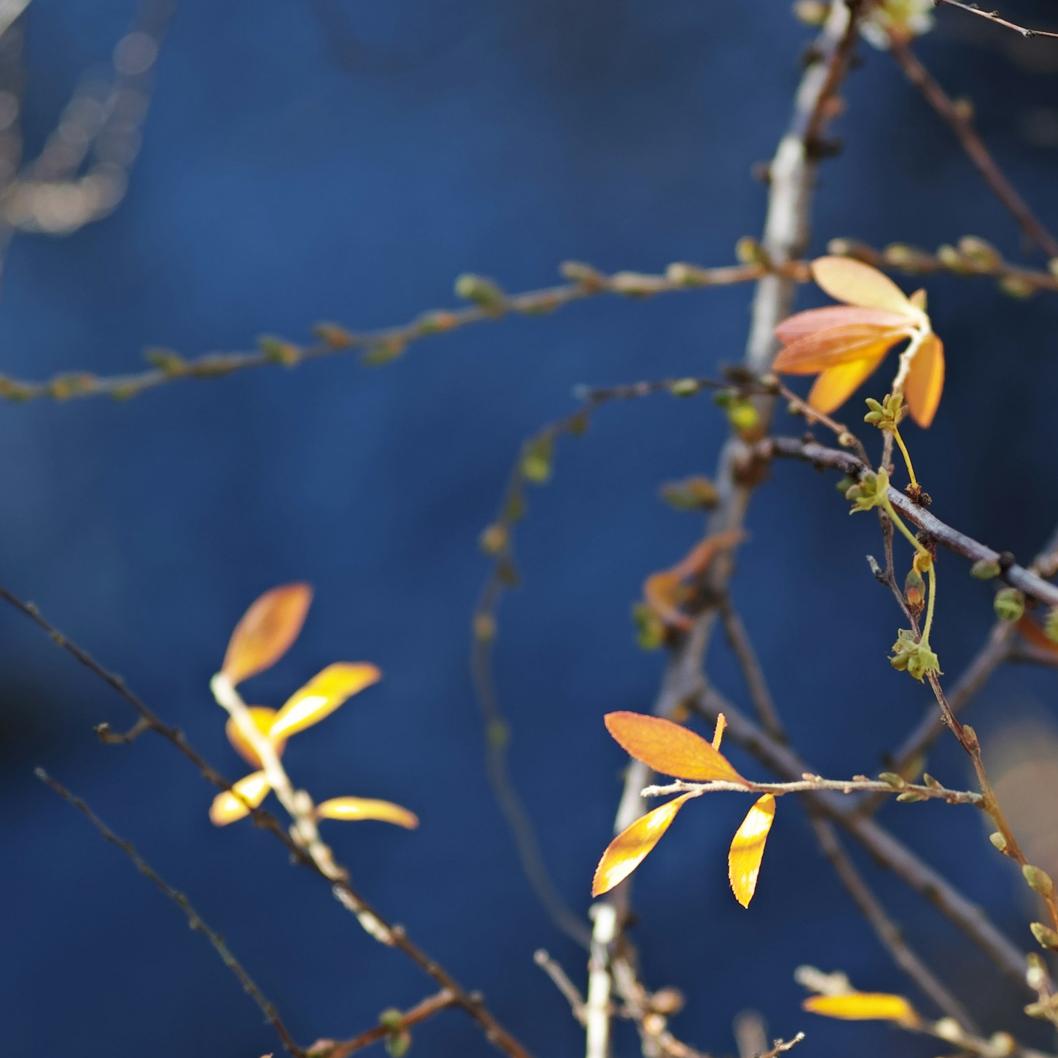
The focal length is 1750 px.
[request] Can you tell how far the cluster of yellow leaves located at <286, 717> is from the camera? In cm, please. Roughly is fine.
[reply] 15cm
